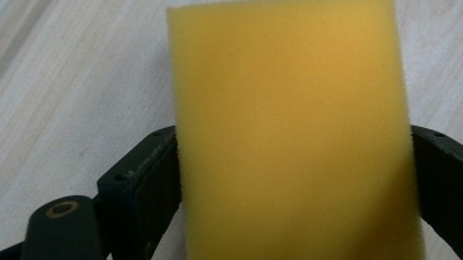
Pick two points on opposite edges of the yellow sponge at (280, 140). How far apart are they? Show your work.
Actual span ≈ 6.8 cm
Edge pixels: (181, 149), (408, 130)
Span in the image = √((408 − 181)² + (149 − 130)²) = 228 px
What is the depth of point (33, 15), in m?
0.109
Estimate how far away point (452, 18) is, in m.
0.120
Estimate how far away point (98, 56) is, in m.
0.110
